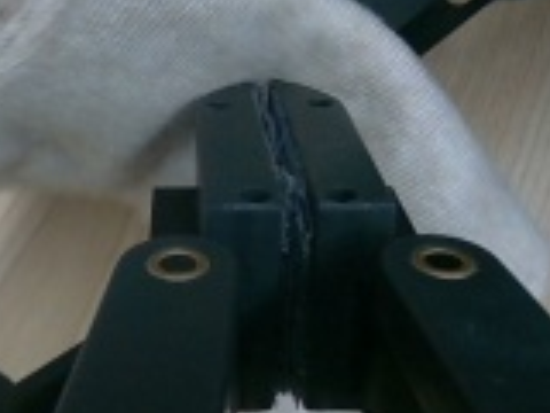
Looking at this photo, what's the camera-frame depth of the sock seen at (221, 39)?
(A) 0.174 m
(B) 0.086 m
(B)
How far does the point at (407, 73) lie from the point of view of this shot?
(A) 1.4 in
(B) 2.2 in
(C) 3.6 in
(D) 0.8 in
(C)
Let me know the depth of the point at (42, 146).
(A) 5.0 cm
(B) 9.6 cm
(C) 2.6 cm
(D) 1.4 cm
(B)
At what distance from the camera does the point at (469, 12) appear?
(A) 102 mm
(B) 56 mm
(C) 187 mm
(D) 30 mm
(A)
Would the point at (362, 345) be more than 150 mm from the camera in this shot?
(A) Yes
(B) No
(B)
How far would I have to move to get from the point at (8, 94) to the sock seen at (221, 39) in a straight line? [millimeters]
26 mm
